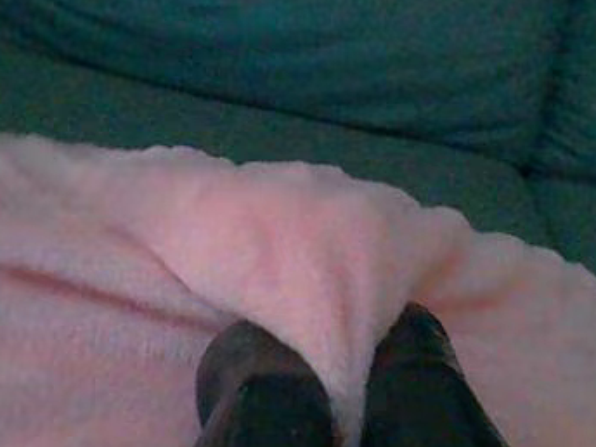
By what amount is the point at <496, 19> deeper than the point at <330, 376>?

Around 45.0cm deeper.

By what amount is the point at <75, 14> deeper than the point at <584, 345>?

Around 38.0cm deeper.

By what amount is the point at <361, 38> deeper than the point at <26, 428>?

Around 42.6cm deeper.

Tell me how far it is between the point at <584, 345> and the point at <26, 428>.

~10.3cm

